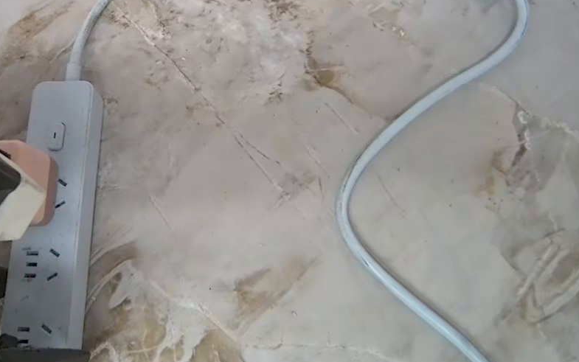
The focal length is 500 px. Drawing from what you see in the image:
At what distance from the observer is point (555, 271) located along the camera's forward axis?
333 mm

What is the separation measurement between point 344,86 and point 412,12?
7.4 centimetres

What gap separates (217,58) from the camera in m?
0.36

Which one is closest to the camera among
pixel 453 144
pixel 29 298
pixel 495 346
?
pixel 29 298

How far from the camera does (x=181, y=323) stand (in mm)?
320

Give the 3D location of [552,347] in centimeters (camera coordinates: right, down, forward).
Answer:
(15.0, 8.8, 32.4)

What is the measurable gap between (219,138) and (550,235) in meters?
0.22

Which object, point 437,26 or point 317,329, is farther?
point 437,26

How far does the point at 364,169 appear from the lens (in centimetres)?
34.3

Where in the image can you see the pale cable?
(341, 193)

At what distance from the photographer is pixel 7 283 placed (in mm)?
302

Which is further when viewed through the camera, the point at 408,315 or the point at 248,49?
the point at 248,49

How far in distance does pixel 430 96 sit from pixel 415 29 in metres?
0.05

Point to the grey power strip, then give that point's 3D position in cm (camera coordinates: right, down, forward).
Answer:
(60,226), at (-14.6, 2.7, 30.1)

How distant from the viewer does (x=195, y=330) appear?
32.0 cm

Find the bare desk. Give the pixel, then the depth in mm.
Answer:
[254,164], 341 mm

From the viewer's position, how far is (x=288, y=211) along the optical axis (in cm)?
33.6

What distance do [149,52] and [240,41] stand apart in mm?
69

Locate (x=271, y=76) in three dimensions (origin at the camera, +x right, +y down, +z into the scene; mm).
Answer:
(-15, -71, 354)

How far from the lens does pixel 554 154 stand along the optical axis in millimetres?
347
